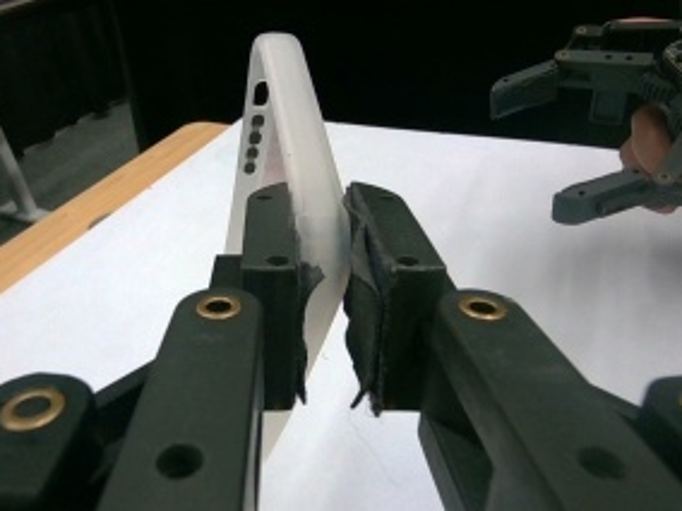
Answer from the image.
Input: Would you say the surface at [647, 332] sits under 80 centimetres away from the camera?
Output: yes
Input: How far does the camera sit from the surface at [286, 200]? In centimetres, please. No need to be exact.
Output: Roughly 11 centimetres from the viewpoint.
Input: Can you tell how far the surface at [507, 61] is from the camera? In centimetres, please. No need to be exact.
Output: About 88 centimetres.
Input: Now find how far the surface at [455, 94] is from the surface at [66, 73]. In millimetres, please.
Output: Straight line: 1995 millimetres.
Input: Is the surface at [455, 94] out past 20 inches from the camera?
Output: yes
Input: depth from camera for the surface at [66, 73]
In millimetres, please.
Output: It's about 2219 millimetres away.
